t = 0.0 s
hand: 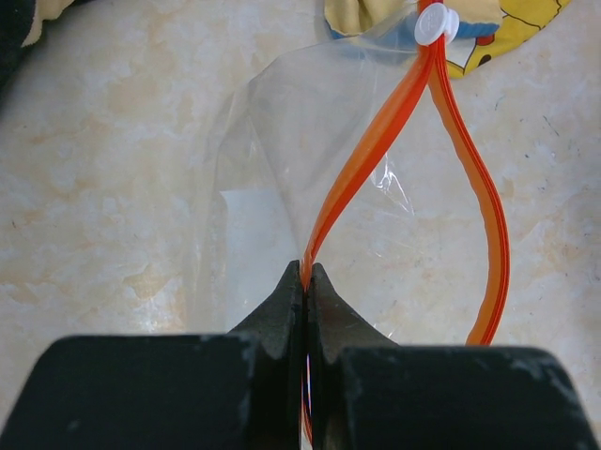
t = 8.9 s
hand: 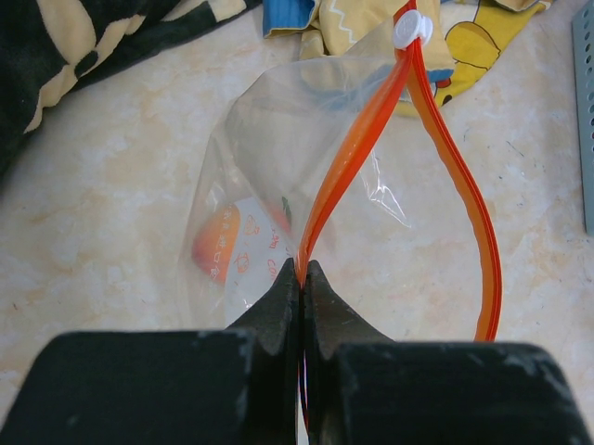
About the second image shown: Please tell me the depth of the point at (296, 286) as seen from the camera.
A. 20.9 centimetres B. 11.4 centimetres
B
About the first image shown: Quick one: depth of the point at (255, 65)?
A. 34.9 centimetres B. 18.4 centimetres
A
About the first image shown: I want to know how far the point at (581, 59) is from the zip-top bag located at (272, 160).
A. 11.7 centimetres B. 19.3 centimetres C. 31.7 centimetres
C
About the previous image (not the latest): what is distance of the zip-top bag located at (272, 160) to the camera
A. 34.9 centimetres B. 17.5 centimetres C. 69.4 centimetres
A
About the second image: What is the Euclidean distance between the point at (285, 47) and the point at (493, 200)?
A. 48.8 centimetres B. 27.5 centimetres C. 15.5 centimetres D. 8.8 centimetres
B
